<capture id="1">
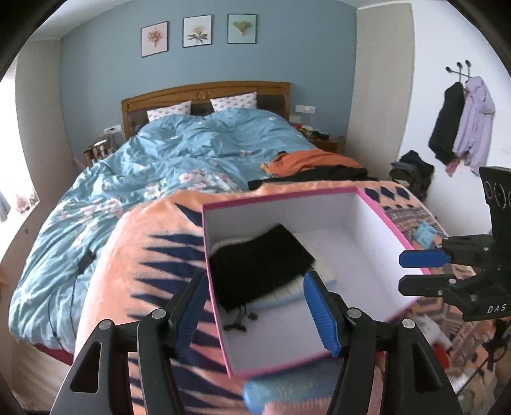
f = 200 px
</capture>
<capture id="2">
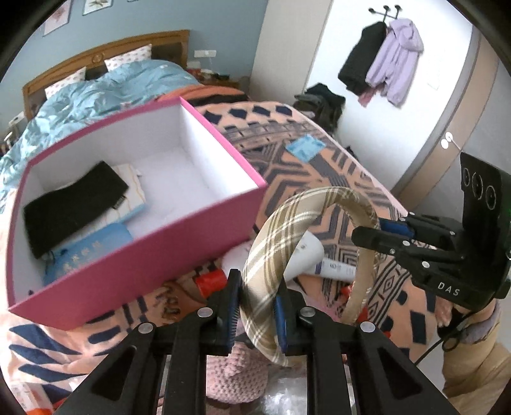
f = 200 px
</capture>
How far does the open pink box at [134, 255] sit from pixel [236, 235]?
Around 11.1 centimetres
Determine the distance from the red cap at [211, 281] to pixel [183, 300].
Around 3.9 centimetres
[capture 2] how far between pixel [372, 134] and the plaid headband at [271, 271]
Around 147.0 centimetres
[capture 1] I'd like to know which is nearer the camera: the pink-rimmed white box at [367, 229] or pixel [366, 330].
Pixel [366, 330]
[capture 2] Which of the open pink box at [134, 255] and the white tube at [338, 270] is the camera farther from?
The white tube
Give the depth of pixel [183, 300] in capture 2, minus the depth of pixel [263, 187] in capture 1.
-30.0 centimetres
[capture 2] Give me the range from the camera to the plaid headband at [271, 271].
Around 9.6 centimetres
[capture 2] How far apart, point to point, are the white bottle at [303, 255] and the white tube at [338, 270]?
Around 6.8 centimetres
